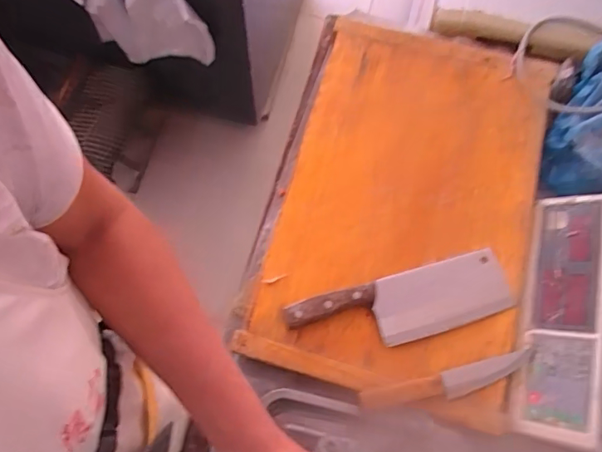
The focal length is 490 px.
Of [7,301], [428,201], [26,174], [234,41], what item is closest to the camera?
[7,301]

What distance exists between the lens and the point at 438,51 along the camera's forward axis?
833mm

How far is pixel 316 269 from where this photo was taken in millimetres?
702

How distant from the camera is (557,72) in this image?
0.860m

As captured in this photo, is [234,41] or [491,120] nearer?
[491,120]

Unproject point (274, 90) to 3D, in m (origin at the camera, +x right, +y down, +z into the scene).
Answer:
(-0.121, -0.609, 2.198)

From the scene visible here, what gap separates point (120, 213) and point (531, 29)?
31.11 inches

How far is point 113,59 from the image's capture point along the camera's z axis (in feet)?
4.803

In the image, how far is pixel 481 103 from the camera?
81.3cm

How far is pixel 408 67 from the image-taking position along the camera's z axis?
2.691 feet

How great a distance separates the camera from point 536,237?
0.749 m

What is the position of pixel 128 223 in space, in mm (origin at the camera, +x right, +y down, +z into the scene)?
(-150, -3, 417)

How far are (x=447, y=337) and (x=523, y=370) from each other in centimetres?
10.7

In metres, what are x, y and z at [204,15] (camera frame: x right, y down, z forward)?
(-0.243, -0.529, 1.220)

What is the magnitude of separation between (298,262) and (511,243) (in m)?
0.313

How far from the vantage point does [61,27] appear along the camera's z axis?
1.400m

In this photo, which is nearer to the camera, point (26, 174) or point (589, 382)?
point (26, 174)

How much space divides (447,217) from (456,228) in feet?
0.067

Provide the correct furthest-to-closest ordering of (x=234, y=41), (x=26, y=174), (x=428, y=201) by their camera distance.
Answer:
(x=234, y=41) → (x=428, y=201) → (x=26, y=174)

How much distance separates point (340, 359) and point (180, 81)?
1.119m

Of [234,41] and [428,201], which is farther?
[234,41]

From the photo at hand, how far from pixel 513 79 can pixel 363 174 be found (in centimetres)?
31.2

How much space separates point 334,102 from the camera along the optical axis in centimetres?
80.1
